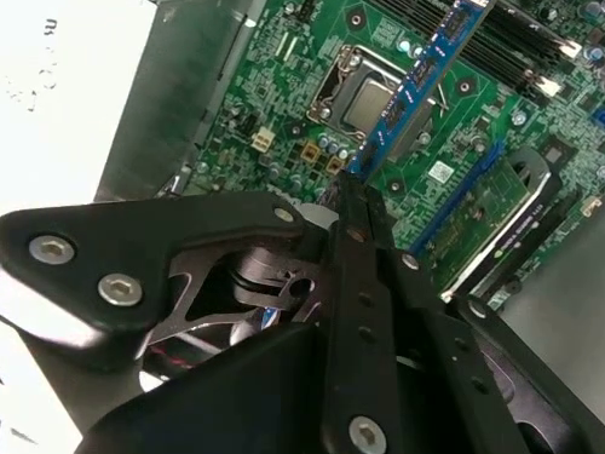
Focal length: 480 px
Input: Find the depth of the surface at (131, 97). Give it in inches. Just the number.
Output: 6.7
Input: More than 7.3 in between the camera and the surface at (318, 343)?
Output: no
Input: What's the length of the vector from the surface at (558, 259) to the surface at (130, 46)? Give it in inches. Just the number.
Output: 11.5
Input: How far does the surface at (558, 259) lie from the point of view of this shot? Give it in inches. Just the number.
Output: 12.6
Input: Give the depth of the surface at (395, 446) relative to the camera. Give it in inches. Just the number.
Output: 2.6
